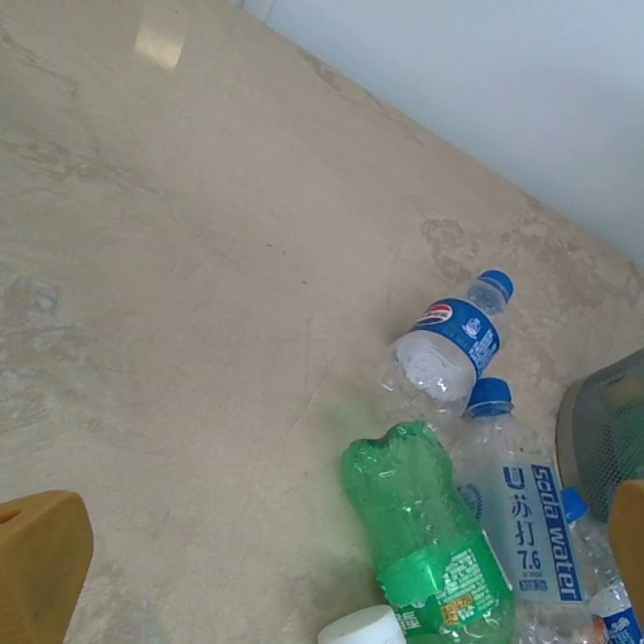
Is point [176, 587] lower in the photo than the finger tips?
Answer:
Yes.
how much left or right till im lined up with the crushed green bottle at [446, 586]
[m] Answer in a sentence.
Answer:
The left/right displacement of the crushed green bottle at [446, 586] relative to the tool tip is 0.049 m right.
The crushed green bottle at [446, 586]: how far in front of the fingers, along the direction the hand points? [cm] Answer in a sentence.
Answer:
For the fingertips to be even with the crushed green bottle at [446, 586], the arm must advance 9.8 cm.
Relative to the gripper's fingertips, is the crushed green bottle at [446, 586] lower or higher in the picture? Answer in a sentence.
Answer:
The crushed green bottle at [446, 586] is lower in the picture.
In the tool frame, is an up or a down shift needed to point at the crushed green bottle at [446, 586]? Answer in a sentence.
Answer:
In the gripper frame, pointing straight at the crushed green bottle at [446, 586] requires the gripper to move down.
